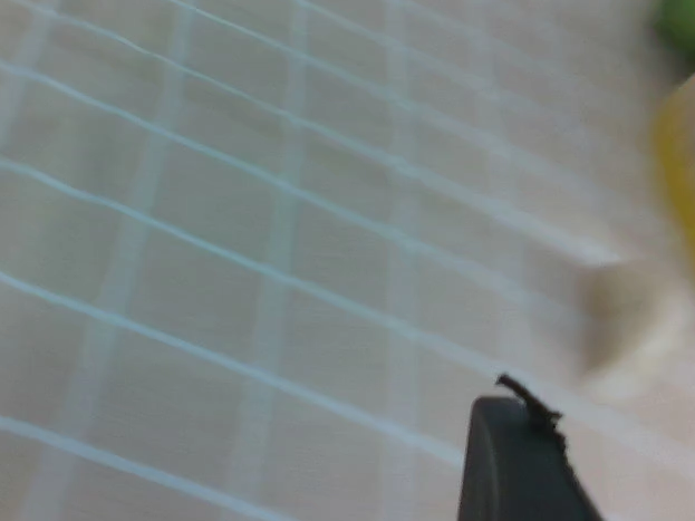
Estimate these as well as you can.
| pixel (65, 50) distance to camera | 318 mm |
| pixel (329, 420) range from camera | 286 mm |
| camera range to pixel (76, 396) | 237 mm |
| pixel (74, 263) distance to camera | 263 mm |
| pixel (613, 26) z distance from camera | 617 mm |
